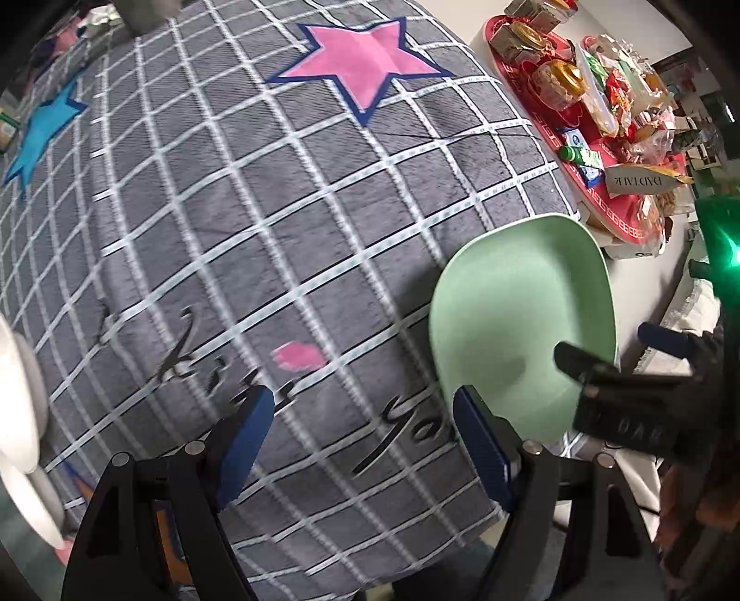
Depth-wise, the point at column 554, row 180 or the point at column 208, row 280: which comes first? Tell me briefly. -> The point at column 208, row 280 is nearer.
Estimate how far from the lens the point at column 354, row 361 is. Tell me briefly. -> The point at column 354, row 361 sits about 164 mm away.
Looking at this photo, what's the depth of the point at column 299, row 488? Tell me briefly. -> Roughly 156 mm.
